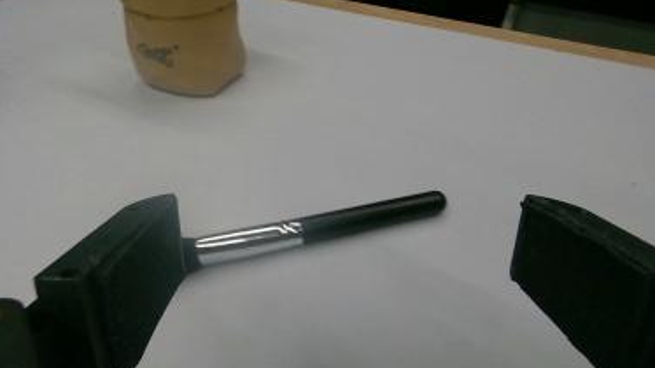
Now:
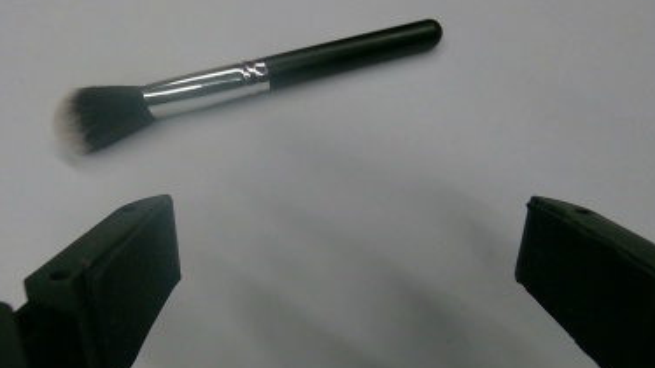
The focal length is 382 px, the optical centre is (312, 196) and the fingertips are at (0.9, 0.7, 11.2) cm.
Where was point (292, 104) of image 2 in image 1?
[319, 257]
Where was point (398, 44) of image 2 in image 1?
[410, 210]
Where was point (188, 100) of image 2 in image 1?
[232, 251]
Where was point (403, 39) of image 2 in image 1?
[414, 206]
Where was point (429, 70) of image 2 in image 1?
[438, 231]
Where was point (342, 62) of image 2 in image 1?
[363, 223]
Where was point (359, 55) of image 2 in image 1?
[378, 218]
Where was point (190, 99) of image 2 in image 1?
[234, 249]
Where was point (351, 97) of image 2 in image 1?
[371, 253]
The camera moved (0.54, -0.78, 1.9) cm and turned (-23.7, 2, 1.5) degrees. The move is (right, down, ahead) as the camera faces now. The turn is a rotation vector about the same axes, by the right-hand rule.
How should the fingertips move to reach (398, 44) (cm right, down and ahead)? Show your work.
Match in image 1: (410, 210)
Lens distortion: small
With the camera's turn undone = (410, 210) rotated by (23.7, -2, -1.5) degrees = (401, 43)
Shift in x = 401 − 398 = 3 px, too small to triangulate
Depth by eye ≈ 15.0 cm
Right of the camera = (x − centre x) × depth ÷ focal length = (398 − 312) × 15.0 ÷ 382 = 3.4 cm
Down from the camera = (y − centre y) × depth ÷ focal length = (44 − 196) × 15.0 ÷ 382 = -6.0 cm
From the fingertips = (right, down, depth) − fingertips = (3.4, -6.0, 15.0) − (0.9, 0.7, 11.2) = (2.5, -6.7, 3.8) cm
Would the fingertips close on that exact spot? no
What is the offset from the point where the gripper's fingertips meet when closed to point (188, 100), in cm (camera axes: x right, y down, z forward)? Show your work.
Match in image 1: (232, 251)
Lens distortion: small
With the camera's turn undone = (232, 251) rotated by (23.7, -2, -1.5) degrees = (215, 92)
Shift in x = 215 − 188 = 27 px
Pixels from centre = 215 − 312 = -97 px
Depth = (focal length × move right − pixels from centre × move ahead) ÷ shift = (382 × 0.54 − (-97) × 1.9) ÷ 27 = (206.28 − (-184.3)) ÷ 27 = 390.58 ÷ 27 = 14.5 cm
Right of the camera = (x − centre x) × depth ÷ focal length = (188 − 312) × 14.5 ÷ 382 = -4.7 cm
Down from the camera = (y − centre y) × depth ÷ focal length = (100 − 196) × 14.5 ÷ 382 = -3.6 cm
From the fingertips = (right, down, depth) − fingertips = (-4.7, -3.6, 14.5) − (0.9, 0.7, 11.2) = (-5.6, -4.3, 3.3) cm
Would the fingertips close on that exact spot? no
